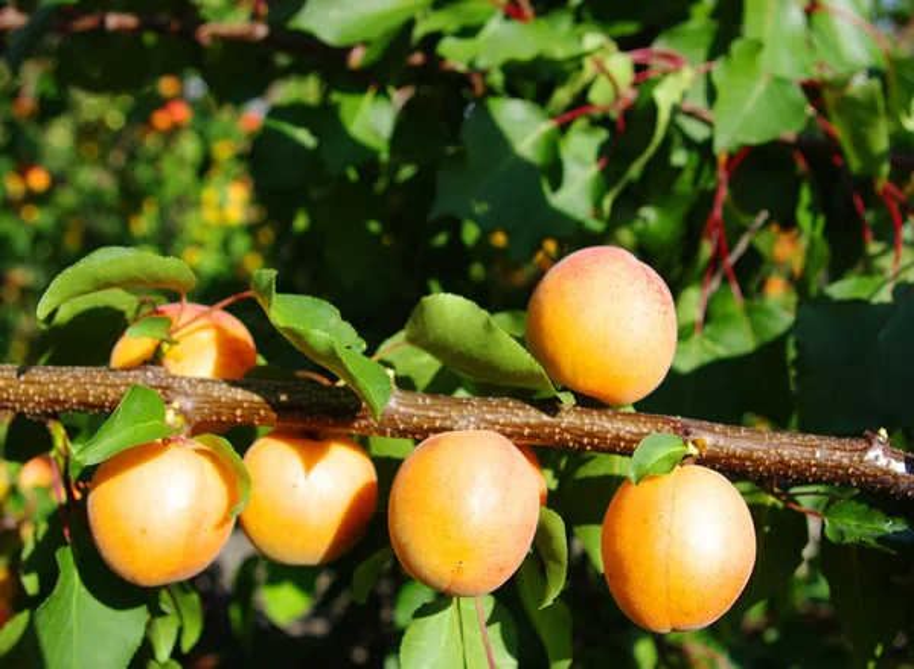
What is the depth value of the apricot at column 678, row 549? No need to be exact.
33 centimeters.
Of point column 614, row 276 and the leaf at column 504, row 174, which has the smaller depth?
Point column 614, row 276.
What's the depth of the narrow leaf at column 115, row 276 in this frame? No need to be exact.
36 centimeters.
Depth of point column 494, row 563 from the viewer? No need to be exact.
34 centimeters.
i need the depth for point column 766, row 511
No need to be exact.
40 centimeters.
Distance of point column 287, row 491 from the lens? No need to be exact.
37 centimeters.
